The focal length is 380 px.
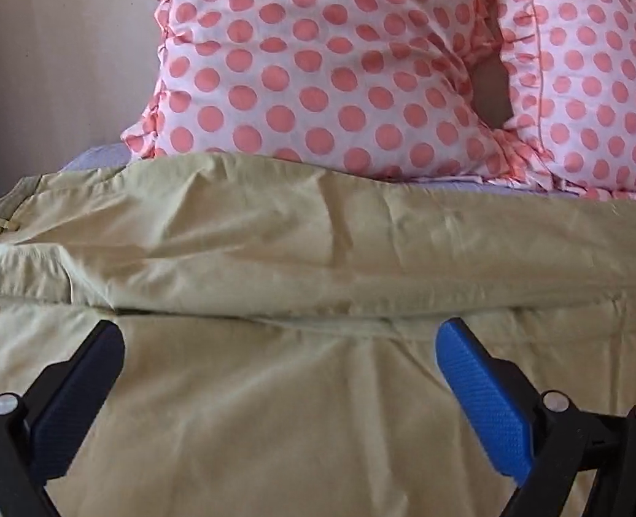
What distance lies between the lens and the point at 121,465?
5.78 inches

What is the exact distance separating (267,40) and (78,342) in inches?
13.77

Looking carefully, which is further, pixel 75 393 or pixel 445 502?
pixel 445 502

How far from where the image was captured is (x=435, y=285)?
0.787 ft

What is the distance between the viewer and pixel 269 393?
0.638ft

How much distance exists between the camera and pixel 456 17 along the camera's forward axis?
1.310ft

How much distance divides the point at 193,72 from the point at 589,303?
1.438ft

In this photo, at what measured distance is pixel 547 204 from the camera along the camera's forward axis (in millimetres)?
368

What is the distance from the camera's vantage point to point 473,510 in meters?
0.138

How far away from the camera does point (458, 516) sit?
0.137 metres

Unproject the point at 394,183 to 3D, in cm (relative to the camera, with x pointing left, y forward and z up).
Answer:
(-8.5, 40.7, 8.1)

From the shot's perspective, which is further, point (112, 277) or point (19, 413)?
point (112, 277)

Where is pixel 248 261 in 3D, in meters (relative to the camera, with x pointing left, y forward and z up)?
(0.046, 0.250, -0.002)

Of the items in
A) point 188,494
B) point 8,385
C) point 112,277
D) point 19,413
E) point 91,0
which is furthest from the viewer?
point 91,0

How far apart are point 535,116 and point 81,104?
28.31 inches

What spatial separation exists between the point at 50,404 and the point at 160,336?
149 mm

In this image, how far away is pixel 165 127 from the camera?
1.220 feet

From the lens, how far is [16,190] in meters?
0.341

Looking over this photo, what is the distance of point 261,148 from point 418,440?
303 millimetres

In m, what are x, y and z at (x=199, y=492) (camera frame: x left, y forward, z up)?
(0.051, 0.145, -0.110)

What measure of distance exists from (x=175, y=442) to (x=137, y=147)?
14.79 inches

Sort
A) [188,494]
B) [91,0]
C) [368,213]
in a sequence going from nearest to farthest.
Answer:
[188,494]
[368,213]
[91,0]
